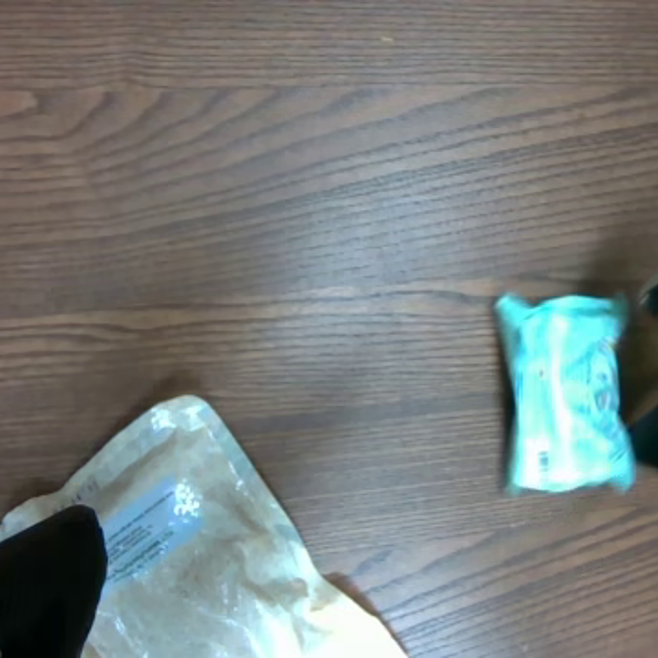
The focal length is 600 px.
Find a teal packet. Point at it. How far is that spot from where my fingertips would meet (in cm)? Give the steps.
Where the fingertips would meet: pixel (400, 540), depth ≈ 9.5 cm
Teal packet: pixel (571, 450), depth ≈ 36.1 cm
Forward = object depth - fingertip depth = 36.1 - 9.5 = 26.6 cm
Right of the fingertips ≈ 10.1 cm
Down from the fingertips ≈ 4.0 cm
Total distance = √(forward² + right² + down²) = √(26.6² + 10.1² + 4.0²) = 28.7 cm
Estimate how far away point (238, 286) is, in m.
0.35
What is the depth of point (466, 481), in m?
0.38
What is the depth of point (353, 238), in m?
0.36
